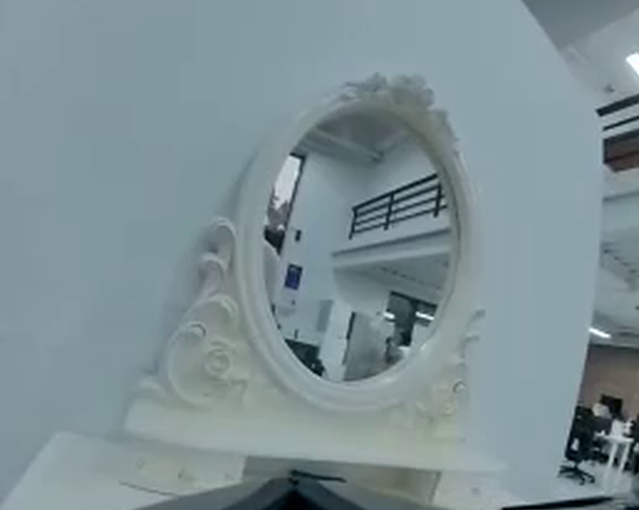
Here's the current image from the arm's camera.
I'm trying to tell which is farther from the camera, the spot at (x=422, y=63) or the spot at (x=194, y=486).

The spot at (x=422, y=63).

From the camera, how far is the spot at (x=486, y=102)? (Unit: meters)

Approx. 0.953 m.

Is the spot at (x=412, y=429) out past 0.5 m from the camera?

Yes.

